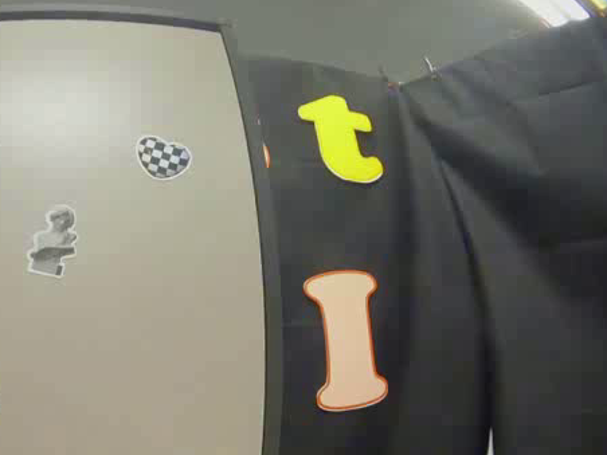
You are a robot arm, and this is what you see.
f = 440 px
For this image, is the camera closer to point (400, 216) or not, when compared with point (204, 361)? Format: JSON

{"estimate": false}

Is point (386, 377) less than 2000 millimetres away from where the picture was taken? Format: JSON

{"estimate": true}

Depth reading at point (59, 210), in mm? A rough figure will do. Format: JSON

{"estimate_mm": 302}

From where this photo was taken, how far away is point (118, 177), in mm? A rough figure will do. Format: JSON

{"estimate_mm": 336}

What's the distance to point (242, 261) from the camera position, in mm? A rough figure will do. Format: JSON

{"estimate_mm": 369}

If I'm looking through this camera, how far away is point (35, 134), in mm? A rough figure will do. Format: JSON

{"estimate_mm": 312}

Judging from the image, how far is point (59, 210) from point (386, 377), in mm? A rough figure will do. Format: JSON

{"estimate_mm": 791}

